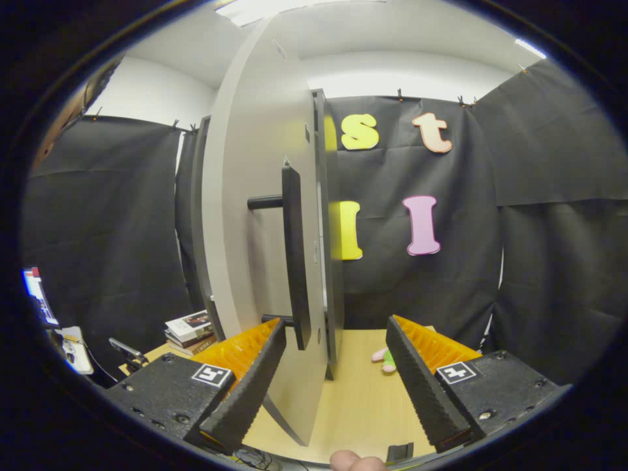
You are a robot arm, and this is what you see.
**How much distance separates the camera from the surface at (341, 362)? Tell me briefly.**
The surface at (341, 362) has a depth from the camera of 0.639 m.

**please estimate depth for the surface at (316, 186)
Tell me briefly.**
The surface at (316, 186) appears at a camera distance of 0.476 m.

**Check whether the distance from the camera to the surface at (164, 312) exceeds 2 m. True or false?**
False.

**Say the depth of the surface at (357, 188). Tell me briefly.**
Relative to the camera, the surface at (357, 188) sits at a depth of 0.987 m.

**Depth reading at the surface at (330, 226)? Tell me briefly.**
From the viewpoint of this photo, the surface at (330, 226) is 0.494 m away.

